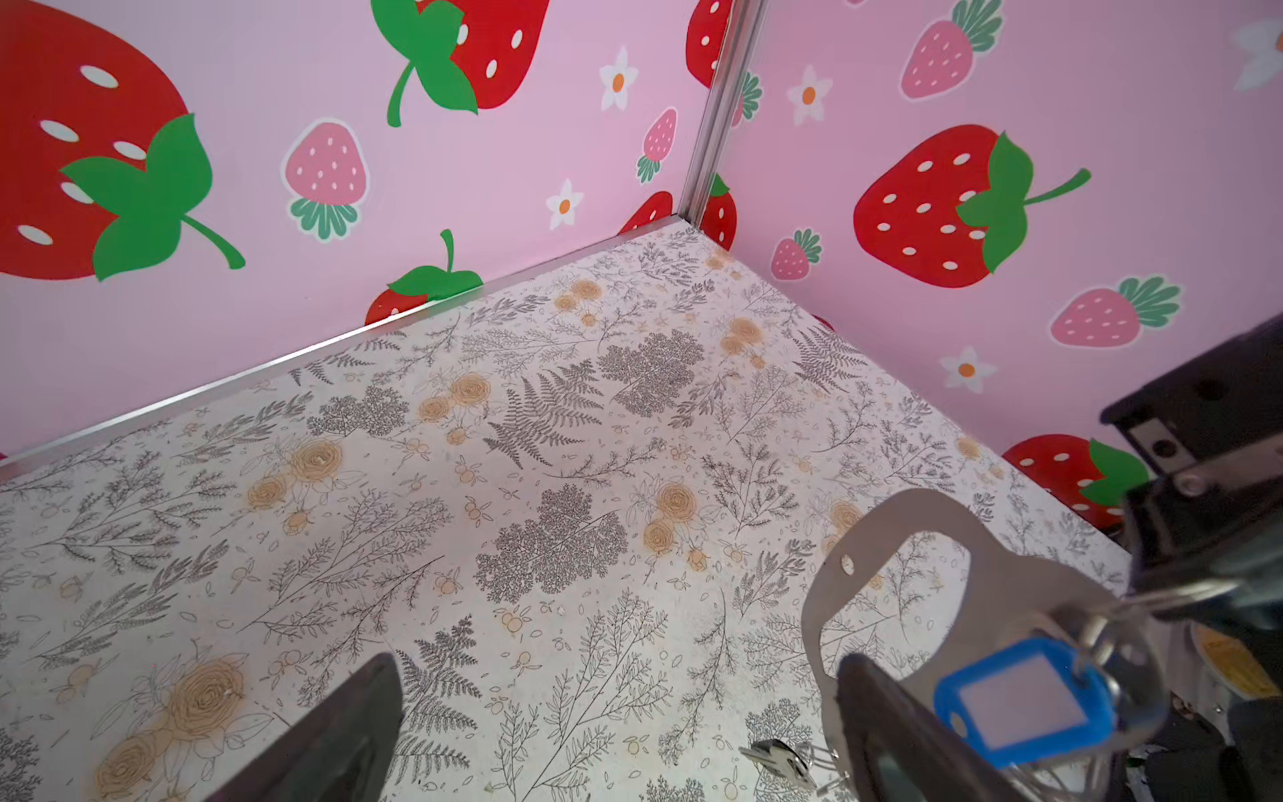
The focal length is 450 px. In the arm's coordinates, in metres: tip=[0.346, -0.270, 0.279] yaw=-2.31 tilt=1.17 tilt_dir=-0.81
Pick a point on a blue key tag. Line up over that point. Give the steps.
Blue key tag: pixel (1018, 706)
Where the gripper would land: (555, 778)
Error right in the picture: about 0.105 m
Error up in the picture: about -0.001 m
Picture right, in the arm's axes = (cos(yaw), sin(yaw)) = (cos(-2.31), sin(-2.31)) = (-0.674, -0.739)
Picture up, in the arm's axes = (-sin(yaw), cos(yaw)) = (0.739, -0.674)
Move = error right * picture right + error up * picture up = 0.105 * (-0.674, -0.739) + (-0.001) * (0.739, -0.674) = (-0.072, -0.077) m
New position = tip + move = (0.346, -0.270) + (-0.072, -0.077) = (0.274, -0.347) m
Distance to move = sqrt((-0.072)^2 + (-0.077)^2) = 0.105 m
Already lined up (within 0.02 m)? 0.105 >= 0.02, so no
